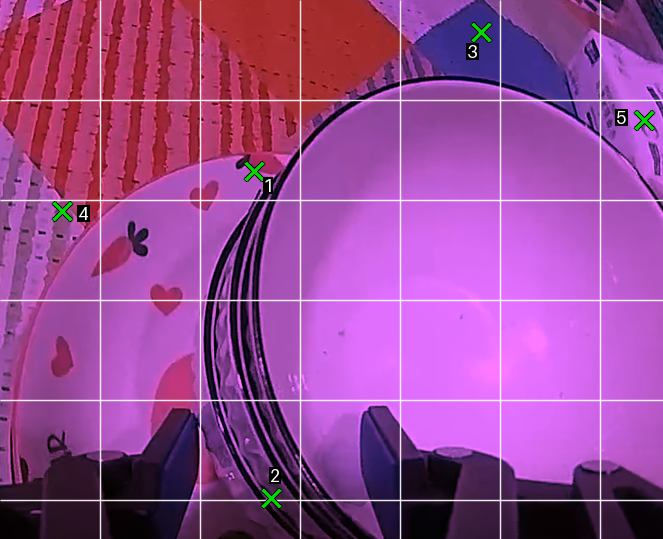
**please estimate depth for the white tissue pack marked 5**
The camera is 390 mm from the white tissue pack marked 5.

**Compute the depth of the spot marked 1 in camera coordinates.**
Looks like 228 mm.

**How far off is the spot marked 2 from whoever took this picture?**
The depth is 134 mm.

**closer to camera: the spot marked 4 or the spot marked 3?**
The spot marked 4 is closest.

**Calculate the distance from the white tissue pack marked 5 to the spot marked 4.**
Roughly 347 mm.

